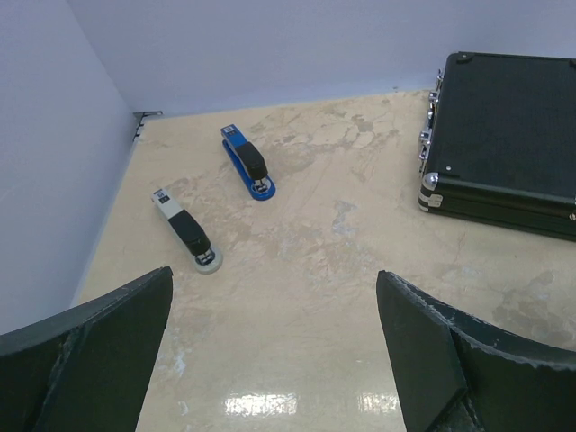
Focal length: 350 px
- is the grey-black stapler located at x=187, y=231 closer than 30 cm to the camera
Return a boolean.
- False
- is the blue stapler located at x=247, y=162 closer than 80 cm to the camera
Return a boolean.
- True
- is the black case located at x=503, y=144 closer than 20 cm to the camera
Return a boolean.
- False
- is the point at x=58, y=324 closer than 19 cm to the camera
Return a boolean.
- True
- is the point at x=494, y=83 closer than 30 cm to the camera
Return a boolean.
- False
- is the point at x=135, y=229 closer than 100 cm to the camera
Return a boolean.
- True
